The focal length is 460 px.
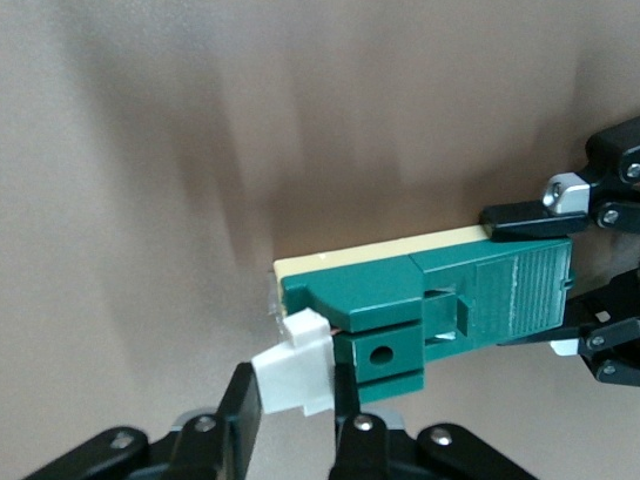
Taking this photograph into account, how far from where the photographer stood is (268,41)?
0.157 metres

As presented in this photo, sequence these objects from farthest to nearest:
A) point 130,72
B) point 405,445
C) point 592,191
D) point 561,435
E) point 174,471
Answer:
point 561,435 → point 592,191 → point 130,72 → point 405,445 → point 174,471

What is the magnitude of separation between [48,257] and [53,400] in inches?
2.67

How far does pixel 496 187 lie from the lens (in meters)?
0.197

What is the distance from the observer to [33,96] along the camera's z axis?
0.493ft

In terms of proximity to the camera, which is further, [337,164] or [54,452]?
[54,452]

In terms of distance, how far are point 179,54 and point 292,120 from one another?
45 mm

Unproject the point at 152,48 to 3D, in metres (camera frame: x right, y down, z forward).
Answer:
(-0.057, -0.065, 0.151)

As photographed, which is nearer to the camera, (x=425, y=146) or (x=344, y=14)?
(x=344, y=14)

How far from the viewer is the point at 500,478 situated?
95 millimetres

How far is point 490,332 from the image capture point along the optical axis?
7.41 inches

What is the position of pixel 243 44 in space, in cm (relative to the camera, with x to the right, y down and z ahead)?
(-2.6, -6.8, 15.6)

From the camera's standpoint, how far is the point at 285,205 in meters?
0.182

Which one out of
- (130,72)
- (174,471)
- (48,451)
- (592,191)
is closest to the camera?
(174,471)

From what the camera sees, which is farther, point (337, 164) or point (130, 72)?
point (337, 164)

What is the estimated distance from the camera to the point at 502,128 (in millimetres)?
187

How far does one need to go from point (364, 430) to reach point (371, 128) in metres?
0.110

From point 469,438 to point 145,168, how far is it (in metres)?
0.137

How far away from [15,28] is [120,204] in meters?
0.064

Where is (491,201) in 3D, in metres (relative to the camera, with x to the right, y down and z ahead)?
(0.076, -0.017, 0.199)

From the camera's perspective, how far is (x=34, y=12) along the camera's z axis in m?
0.141

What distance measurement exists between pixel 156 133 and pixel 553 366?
0.232 m

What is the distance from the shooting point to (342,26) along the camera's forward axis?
16.0 cm
